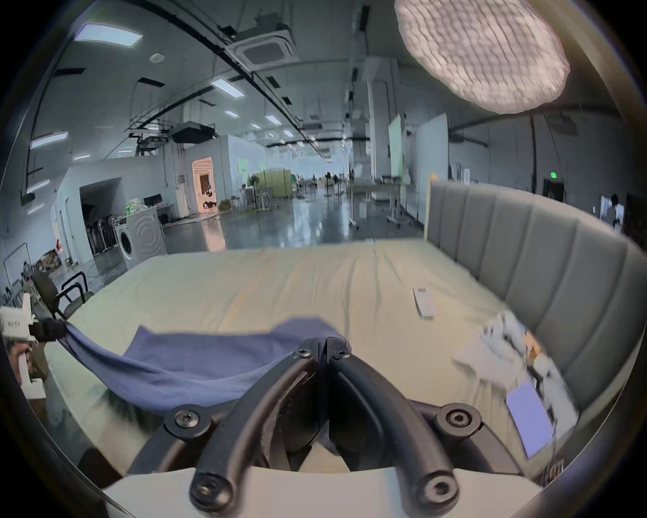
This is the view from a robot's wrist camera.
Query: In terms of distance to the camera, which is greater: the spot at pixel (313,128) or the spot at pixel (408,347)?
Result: The spot at pixel (313,128).
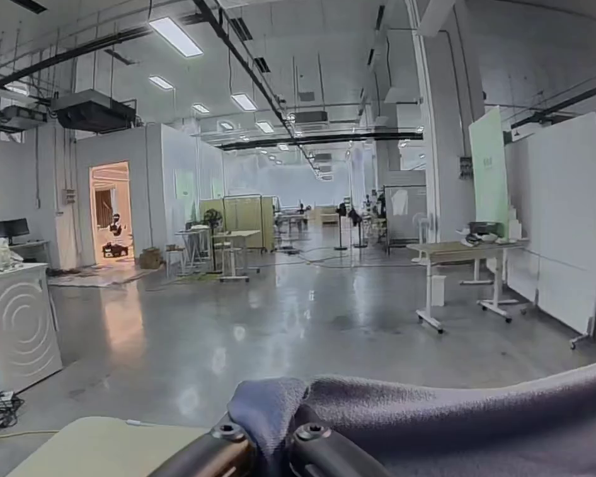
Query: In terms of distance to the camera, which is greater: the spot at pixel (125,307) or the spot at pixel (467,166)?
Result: The spot at pixel (467,166).
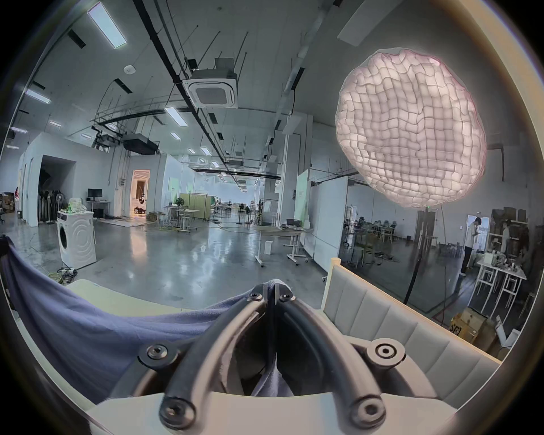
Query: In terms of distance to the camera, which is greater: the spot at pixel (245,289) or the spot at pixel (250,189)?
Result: The spot at pixel (250,189).
